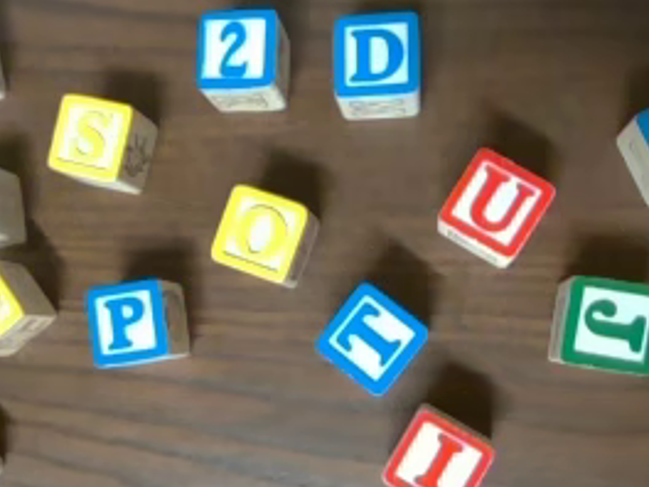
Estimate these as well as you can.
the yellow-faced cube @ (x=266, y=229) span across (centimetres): 3.4
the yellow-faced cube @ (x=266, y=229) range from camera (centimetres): 29.1
